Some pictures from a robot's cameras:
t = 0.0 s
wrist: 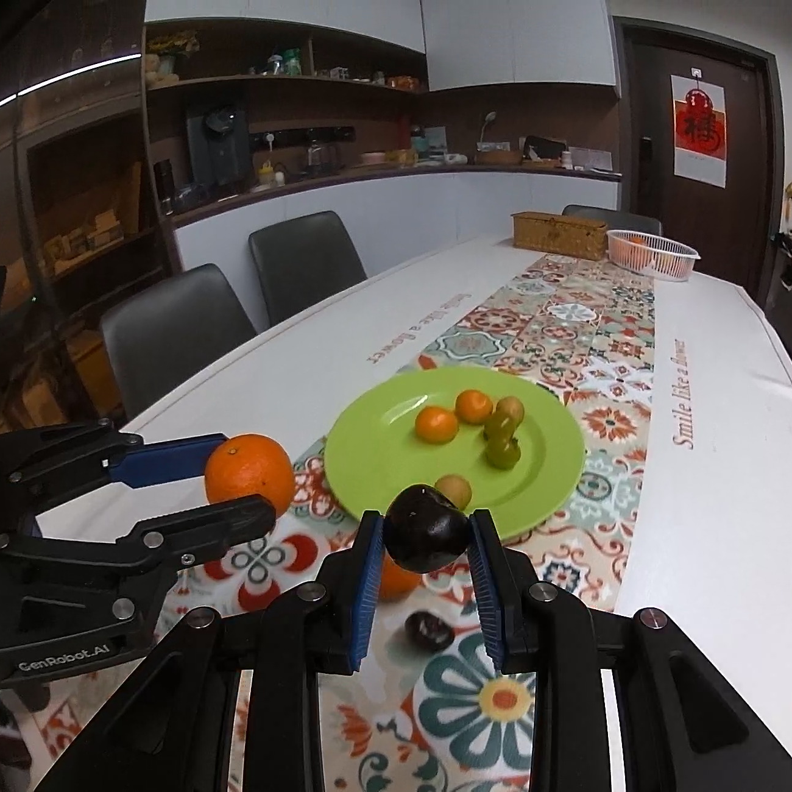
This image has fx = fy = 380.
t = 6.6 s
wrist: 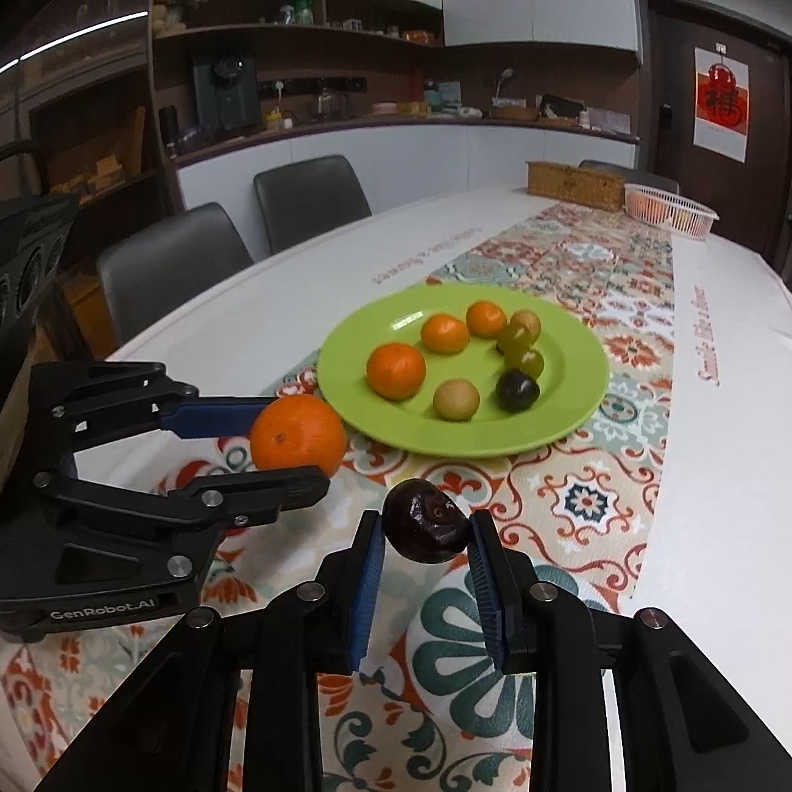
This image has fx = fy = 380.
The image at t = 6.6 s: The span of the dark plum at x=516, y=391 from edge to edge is 26 mm.
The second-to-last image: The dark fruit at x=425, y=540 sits 105 mm from the camera.
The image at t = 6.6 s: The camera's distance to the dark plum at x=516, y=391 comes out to 229 mm.
